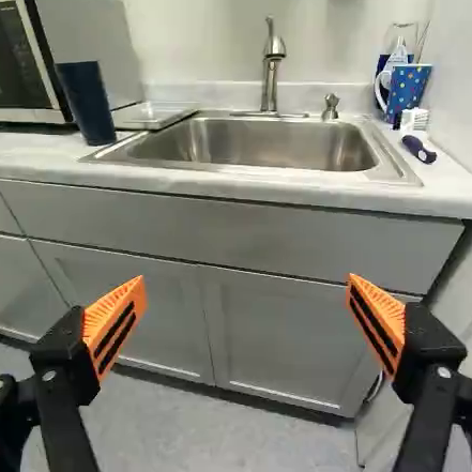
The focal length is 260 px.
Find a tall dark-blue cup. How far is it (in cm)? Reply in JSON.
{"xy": [80, 76], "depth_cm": 51.5}
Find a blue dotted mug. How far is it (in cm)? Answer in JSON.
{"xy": [409, 78], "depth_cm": 63.6}
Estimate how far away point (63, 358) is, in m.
0.107
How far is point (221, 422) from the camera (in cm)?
84.3
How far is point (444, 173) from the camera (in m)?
0.426
